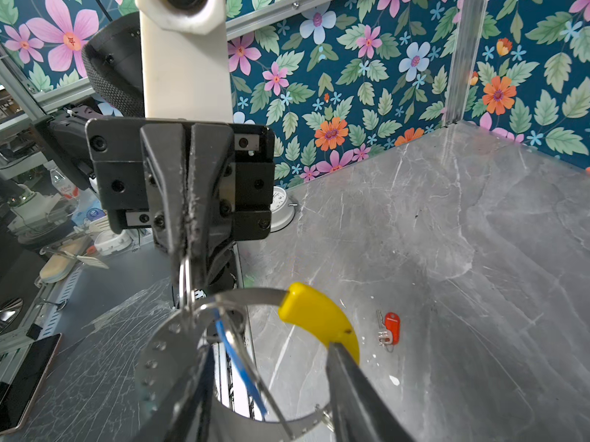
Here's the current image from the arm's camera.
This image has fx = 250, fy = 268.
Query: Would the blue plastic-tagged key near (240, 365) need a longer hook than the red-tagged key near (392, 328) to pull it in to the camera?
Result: no
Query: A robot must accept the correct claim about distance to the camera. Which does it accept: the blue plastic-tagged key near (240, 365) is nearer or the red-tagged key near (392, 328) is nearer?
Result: the blue plastic-tagged key is nearer
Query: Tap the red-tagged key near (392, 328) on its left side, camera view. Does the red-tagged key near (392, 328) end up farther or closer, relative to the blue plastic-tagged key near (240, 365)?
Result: farther
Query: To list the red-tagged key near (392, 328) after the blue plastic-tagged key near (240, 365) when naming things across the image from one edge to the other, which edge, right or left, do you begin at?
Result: left
